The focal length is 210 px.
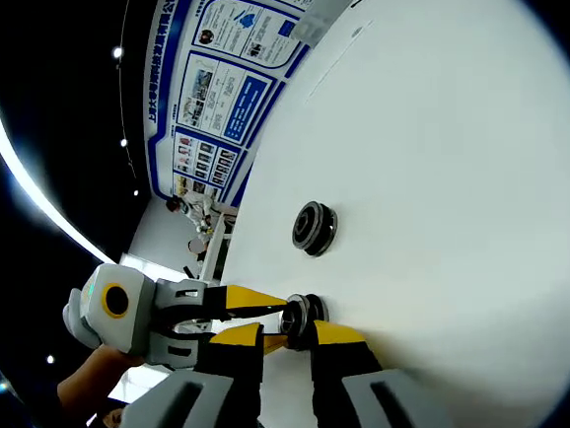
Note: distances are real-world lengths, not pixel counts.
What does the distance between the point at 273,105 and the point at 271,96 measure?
0.13 metres

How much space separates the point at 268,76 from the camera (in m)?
1.91

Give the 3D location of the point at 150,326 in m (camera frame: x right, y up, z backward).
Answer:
(-0.121, -0.099, -0.137)

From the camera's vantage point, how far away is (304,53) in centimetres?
163.7

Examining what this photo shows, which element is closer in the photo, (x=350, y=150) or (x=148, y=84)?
(x=350, y=150)

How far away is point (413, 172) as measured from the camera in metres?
0.10

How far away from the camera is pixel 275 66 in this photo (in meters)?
1.80

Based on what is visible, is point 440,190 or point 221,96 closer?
point 440,190

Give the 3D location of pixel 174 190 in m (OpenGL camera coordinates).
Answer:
(-2.280, 0.501, -3.855)

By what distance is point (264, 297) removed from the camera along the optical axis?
5.75 inches

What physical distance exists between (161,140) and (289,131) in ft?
10.35

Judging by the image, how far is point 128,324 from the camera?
113 millimetres

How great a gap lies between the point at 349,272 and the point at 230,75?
2.46 metres

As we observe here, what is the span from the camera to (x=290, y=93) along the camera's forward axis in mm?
769

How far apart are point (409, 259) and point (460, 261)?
29mm

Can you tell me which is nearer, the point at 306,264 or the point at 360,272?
the point at 360,272

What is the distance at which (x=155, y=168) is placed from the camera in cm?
329.1

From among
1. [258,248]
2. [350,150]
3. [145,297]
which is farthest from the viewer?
[258,248]

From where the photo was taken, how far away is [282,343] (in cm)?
12.5

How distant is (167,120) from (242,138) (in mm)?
1163

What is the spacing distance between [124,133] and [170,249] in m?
2.40

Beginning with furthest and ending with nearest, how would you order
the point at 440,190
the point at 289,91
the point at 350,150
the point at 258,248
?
the point at 289,91 > the point at 258,248 > the point at 350,150 > the point at 440,190

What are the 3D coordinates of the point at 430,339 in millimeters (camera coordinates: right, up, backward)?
(61, -51, -59)
